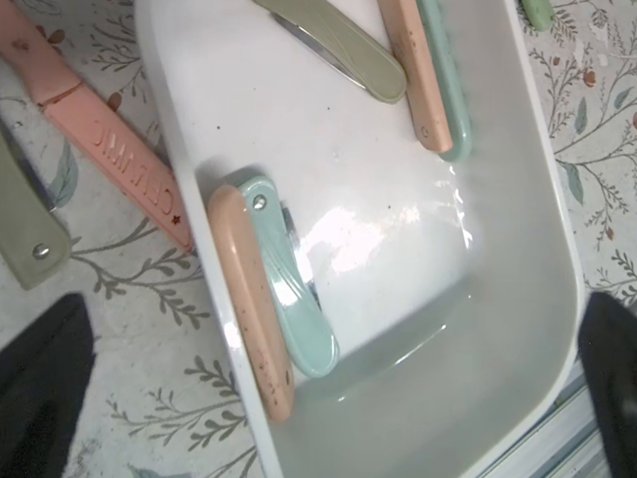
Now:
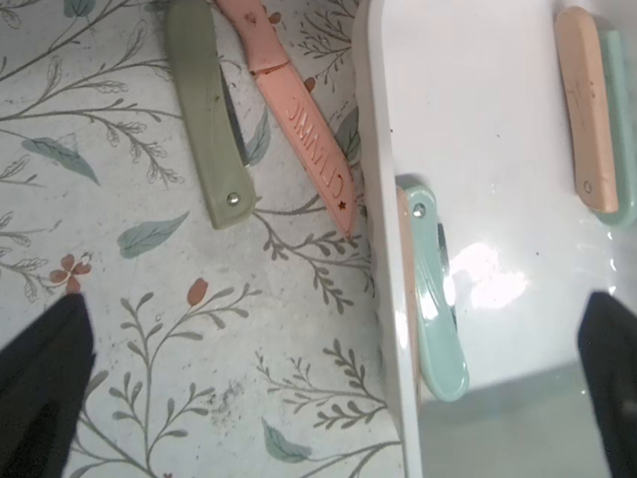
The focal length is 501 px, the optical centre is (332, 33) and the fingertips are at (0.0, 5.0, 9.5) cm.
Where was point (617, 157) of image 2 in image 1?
[444, 98]
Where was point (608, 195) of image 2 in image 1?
[442, 135]
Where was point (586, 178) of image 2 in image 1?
[422, 124]
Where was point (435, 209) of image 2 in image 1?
[276, 195]
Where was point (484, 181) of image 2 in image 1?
[325, 152]
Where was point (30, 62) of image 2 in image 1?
out of view
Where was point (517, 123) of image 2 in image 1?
[349, 86]
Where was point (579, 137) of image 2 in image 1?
[410, 86]
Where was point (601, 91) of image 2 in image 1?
[421, 39]
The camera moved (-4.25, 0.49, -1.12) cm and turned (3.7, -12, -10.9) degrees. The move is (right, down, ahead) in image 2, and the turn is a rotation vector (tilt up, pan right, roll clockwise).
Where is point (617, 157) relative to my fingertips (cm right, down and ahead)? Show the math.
Same point in image 1: (444, 98)
Lens distortion: small
Corrected for the turn = (444, 98) rotated by (-3.7, 12, 10.9) degrees = (544, 169)
Shift in x = 544 - 617 = -73 px
Pixels from centre = 544 - 332 = 212 px
Depth = (focal length · move right - pixels from centre · move ahead) / shift = (501 · (-4.25) - 212 · (-1.12)) / (-73) = (-2129.25 - (-237.44)) / (-73) = -1891.81 / (-73) = 25.9 cm
Right of the camera ≈ 14.7 cm
Down from the camera ≈ 6.1 cm
From the fingertips = (right, down, depth) - fingertips = (14.7, 6.1, 25.9) - (0.0, 5.0, 9.5) = (14.7, 1.1, 16.4) cm
Between the fingers? no
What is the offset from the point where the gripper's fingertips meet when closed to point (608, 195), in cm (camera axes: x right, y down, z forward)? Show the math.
Same point in image 1: (442, 135)
Lens distortion: small
Corrected for the turn = (442, 135) rotated by (-3.7, 12, 10.9) degrees = (534, 209)
Shift in x = 534 - 608 = -74 px
Pixels from centre = 534 - 332 = 202 px
Depth = (focal length · move right - pixels from centre · move ahead) / shift = (501 · (-4.25) - 202 · (-1.12)) / (-74) = (-2129.25 - (-226.24)) / (-74) = -1903.01 / (-74) = 25.7 cm
Right of the camera ≈ 14.2 cm
Down from the camera ≈ 7.8 cm
From the fingertips = (right, down, depth) - fingertips = (14.2, 7.8, 25.7) - (0.0, 5.0, 9.5) = (14.2, 2.8, 16.2) cm
Between the fingers? no
